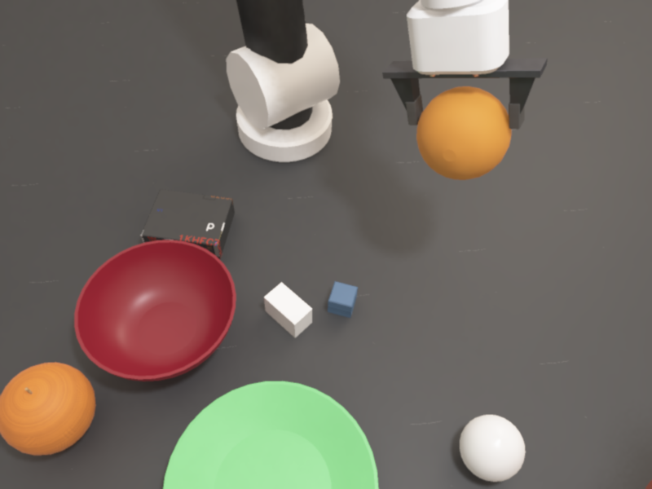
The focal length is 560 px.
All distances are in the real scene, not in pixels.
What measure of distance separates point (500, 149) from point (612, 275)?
1.012 feet

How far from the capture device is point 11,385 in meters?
0.486

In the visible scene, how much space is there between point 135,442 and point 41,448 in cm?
8.1

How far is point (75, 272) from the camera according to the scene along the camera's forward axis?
0.634 meters

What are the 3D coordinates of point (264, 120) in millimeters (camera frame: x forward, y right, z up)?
(680, -75, 151)

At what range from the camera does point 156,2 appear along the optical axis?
3.106 feet

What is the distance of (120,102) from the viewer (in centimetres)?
80.0

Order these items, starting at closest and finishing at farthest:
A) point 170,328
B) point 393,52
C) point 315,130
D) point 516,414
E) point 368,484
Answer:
point 368,484 → point 516,414 → point 170,328 → point 315,130 → point 393,52

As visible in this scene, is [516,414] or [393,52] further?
[393,52]

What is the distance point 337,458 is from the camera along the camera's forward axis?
0.516 m

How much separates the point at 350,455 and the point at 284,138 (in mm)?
396

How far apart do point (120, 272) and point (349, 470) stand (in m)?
0.308

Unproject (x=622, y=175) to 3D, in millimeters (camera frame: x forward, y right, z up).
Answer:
(744, 394, 92)

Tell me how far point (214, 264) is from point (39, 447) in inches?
8.97

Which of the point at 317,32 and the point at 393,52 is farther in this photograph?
the point at 393,52

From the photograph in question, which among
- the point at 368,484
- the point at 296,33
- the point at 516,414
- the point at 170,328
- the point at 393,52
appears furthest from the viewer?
the point at 393,52

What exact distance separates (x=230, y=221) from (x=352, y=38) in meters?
0.413

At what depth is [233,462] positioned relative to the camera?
51.6 centimetres

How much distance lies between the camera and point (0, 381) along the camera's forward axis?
0.558m

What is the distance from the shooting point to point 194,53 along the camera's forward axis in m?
0.869

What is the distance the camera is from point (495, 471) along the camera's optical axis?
0.481 metres

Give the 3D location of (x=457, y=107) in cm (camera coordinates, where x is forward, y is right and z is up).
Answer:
(43.3, 10.2, 10.6)
